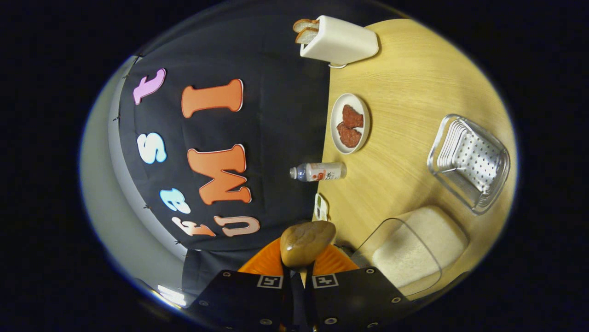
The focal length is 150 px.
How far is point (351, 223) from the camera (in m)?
0.496
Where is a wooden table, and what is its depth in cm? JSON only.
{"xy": [405, 92], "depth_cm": 19.7}
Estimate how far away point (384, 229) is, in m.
0.310
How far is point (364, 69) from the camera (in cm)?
29.4
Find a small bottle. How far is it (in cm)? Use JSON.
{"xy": [317, 171], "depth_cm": 49.0}
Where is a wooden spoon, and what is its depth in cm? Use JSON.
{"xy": [307, 242], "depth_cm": 8.8}
